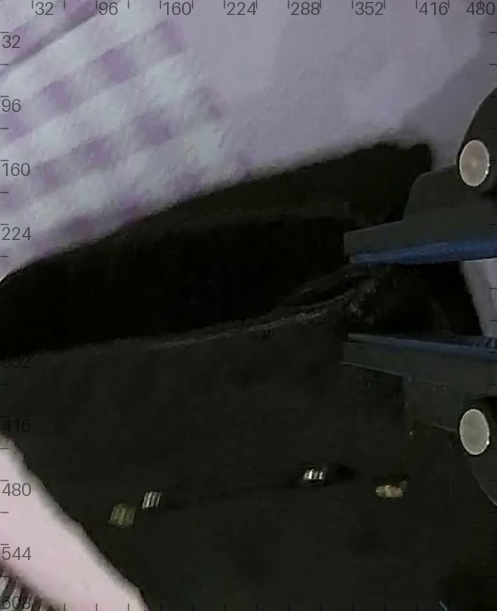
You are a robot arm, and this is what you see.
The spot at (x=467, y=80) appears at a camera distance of 6 in.
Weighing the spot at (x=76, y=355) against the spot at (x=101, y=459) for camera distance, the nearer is the spot at (x=76, y=355).
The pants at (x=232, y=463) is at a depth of 8 in.
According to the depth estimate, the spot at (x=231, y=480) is 8 in from the camera.
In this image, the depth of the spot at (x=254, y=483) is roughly 8 in.
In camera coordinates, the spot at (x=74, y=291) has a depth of 8 in.
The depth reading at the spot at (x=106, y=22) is 7 in.
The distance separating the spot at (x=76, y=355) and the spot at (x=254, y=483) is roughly 3 in.
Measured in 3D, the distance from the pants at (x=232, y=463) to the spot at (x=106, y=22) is 6 in.
